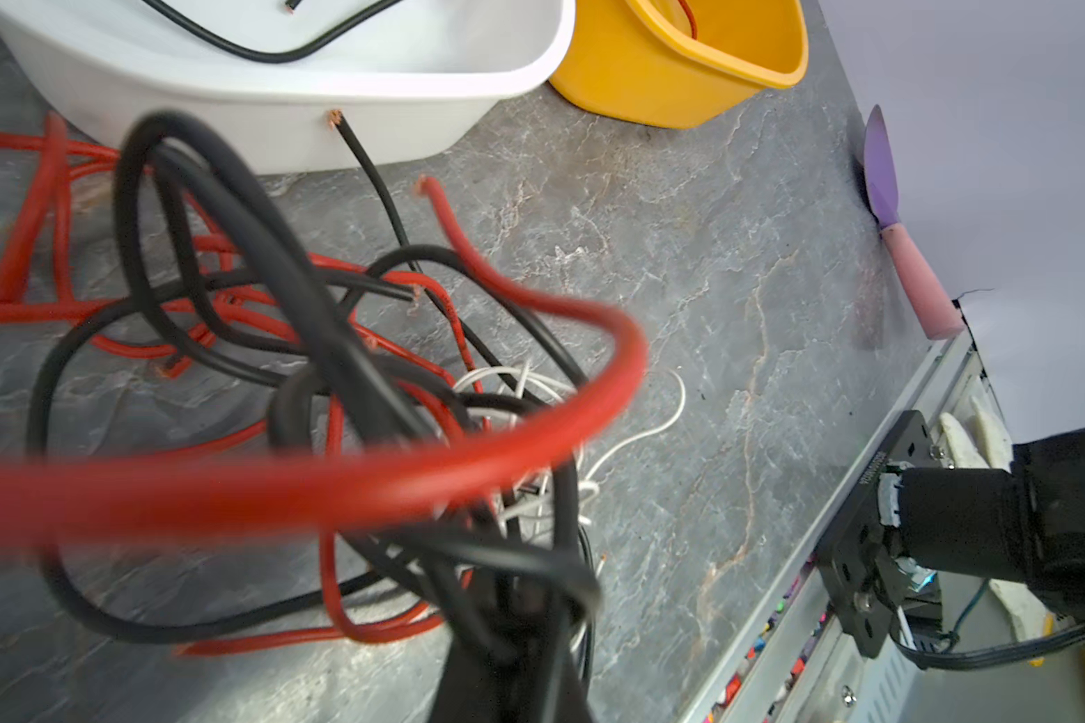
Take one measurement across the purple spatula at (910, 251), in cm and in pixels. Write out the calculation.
Real size ≈ 18.5 cm
Opposite edges: (865, 134), (945, 338)
Apparent size = √((945 − 865)² + (338 − 134)²) = 219 px
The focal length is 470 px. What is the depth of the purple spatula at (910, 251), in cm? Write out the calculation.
Depth = focal length × real size ÷ apparent size = 470 × 18.5 ÷ 219 = 39.7 cm
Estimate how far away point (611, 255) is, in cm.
24.1
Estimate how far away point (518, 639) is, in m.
0.074
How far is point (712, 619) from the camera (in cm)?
22.9
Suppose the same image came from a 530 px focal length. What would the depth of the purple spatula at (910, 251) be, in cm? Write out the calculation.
Depth = focal length × real size ÷ apparent size = 530 × 18.5 ÷ 219 = 44.8 cm
